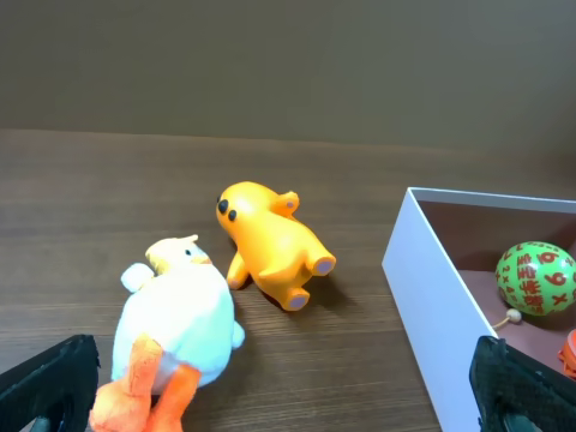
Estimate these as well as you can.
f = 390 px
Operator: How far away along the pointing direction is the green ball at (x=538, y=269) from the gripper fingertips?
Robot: Approx. 20.2 cm.
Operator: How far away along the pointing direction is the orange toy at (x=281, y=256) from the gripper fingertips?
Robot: Approx. 19.1 cm.
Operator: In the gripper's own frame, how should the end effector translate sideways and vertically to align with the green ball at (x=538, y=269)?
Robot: Right 21.2 cm, down 11.0 cm.
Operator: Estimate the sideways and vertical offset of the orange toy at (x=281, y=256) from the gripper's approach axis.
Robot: Left 0.4 cm, down 9.0 cm.
